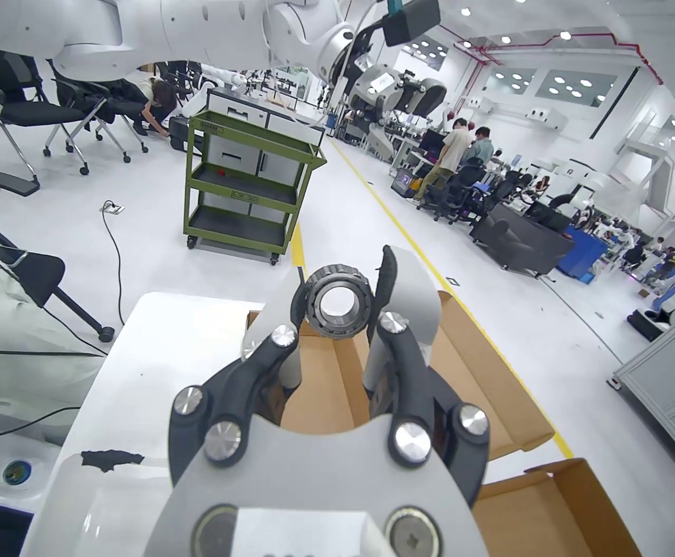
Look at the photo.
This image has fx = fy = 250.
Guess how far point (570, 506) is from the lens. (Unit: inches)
9.9 in.
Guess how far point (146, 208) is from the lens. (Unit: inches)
67.9 in.
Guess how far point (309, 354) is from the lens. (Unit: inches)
21.6 in.
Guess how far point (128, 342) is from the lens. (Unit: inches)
17.9 in.
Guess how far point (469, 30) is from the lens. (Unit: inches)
208.3 in.
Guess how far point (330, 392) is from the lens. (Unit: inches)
19.4 in.
